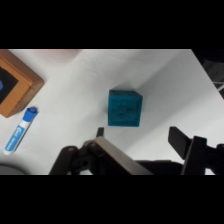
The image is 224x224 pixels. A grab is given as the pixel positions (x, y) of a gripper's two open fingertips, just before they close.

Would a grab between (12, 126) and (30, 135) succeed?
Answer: Yes

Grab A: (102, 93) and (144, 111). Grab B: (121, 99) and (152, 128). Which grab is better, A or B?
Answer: A

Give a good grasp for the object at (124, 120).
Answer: [[101, 107], [142, 108]]

